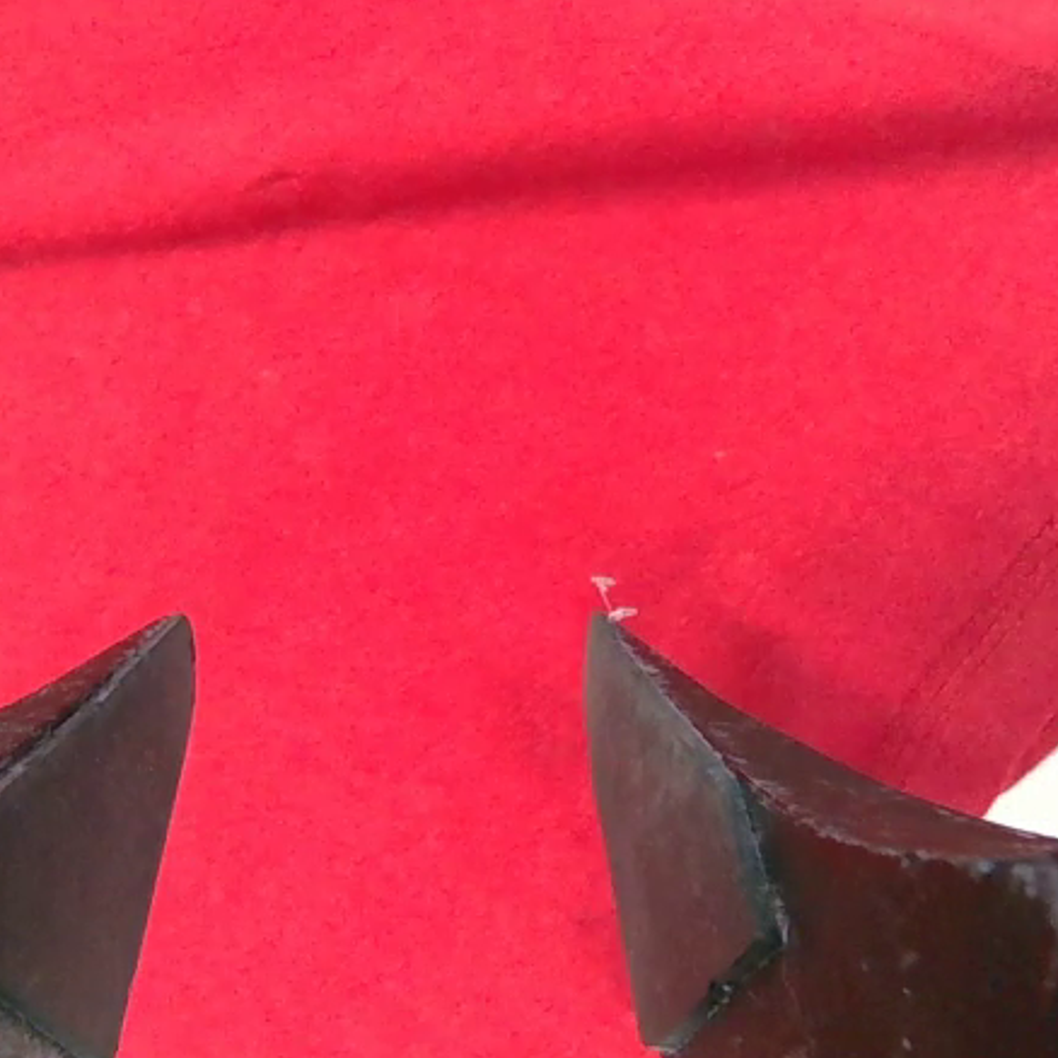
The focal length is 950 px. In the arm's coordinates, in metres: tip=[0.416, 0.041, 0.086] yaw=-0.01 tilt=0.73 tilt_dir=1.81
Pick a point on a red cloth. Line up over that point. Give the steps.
Red cloth: pixel (336, 305)
Spot straight below the gripper: (466, 554)
Offset right in the image: about -0.029 m
Offset up in the image: about 0.056 m
Image right, in the arm's axes = (cos(yaw), sin(yaw)) = (cos(-0.01), sin(-0.01)) = (1.000, -0.010)
Image up, in the arm's axes = (-sin(yaw), cos(yaw)) = (0.010, 1.000)
Move = offset right * image right + offset up * image up = -0.029 * (1.000, -0.010) + 0.056 * (0.010, 1.000) = (-0.028, 0.056) m
Goal = tip + move = (0.416, 0.041) + (-0.028, 0.056) = (0.388, 0.097) m
Length of the move = sqrt((-0.028)^2 + 0.056^2) = 0.063 m
Lined up already (within 0.02 m)? 0.063 >= 0.02, so no
